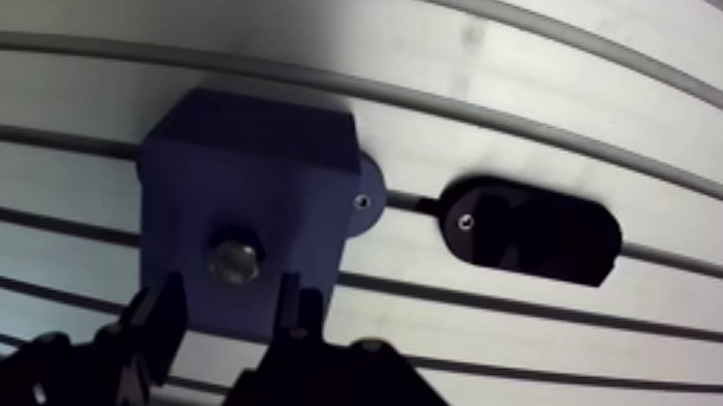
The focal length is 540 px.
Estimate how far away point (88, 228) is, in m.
0.273
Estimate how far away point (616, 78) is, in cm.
22.1
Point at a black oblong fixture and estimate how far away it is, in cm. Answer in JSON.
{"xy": [524, 228], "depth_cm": 24.7}
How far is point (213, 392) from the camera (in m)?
0.327
